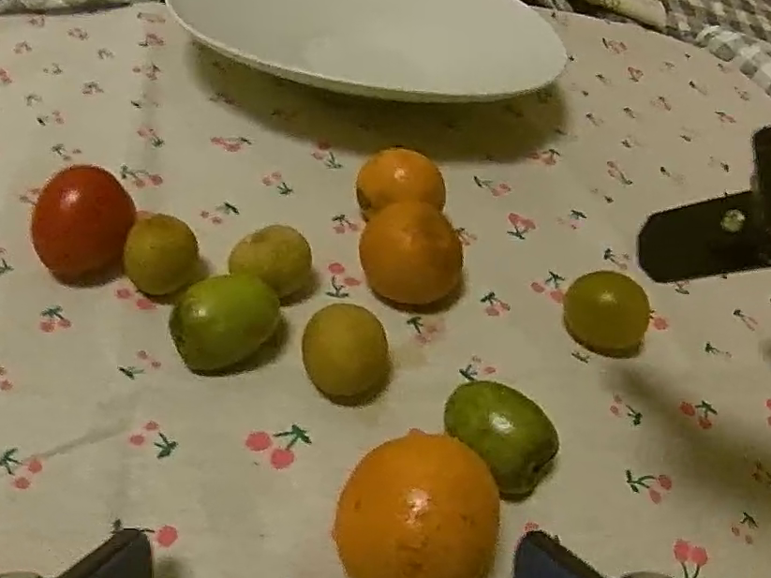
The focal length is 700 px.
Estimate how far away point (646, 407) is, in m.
0.226
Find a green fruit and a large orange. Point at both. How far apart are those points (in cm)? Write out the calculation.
Green fruit: at (501, 436), depth ≈ 18.7 cm
Large orange: at (418, 519), depth ≈ 15.4 cm
Gap in the image plane ≈ 3.1 cm
Depth gap = 18.7 − 15.4 = 3.3 cm
Distance = √(gap in the image plane² + depth gap²) = √(3.1² + 3.3²) = 4.5 cm
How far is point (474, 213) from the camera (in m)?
0.284
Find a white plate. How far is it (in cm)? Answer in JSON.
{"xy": [364, 24], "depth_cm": 38.1}
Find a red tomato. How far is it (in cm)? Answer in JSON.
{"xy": [83, 220], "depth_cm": 21.4}
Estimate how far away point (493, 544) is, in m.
0.164
